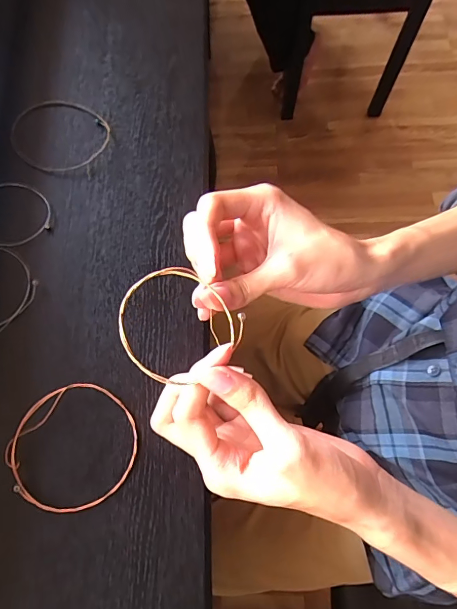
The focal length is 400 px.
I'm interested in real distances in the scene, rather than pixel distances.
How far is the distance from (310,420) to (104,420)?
1.099ft

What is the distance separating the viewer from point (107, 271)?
344mm

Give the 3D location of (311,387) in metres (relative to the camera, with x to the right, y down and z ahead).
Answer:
(0.108, 0.114, 0.529)

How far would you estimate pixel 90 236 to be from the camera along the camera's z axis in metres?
0.352

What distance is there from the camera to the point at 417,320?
1.507ft

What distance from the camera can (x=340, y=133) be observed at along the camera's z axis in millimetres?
1353

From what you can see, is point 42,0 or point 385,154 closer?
point 42,0

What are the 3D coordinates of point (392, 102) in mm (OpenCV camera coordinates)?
(493, -609, 1354)

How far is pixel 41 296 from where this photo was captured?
0.322 m

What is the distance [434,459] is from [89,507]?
1.052ft

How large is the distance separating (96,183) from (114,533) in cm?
30.1

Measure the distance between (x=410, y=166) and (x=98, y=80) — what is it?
43.42 inches

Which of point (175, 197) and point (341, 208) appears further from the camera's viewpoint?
point (341, 208)

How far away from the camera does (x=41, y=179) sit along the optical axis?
14.35 inches

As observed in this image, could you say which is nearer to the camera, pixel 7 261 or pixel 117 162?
pixel 7 261

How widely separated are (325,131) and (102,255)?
47.00 inches

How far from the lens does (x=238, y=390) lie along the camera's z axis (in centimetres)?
20.5

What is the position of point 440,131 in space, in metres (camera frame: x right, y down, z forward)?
(0.639, -0.516, 1.351)

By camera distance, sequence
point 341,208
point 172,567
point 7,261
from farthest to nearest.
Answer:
point 341,208 → point 7,261 → point 172,567

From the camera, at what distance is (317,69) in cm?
138.5

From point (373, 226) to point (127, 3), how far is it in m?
0.886

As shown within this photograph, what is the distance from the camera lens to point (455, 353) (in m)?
0.304

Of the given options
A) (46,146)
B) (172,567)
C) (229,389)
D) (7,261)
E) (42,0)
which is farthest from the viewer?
(42,0)
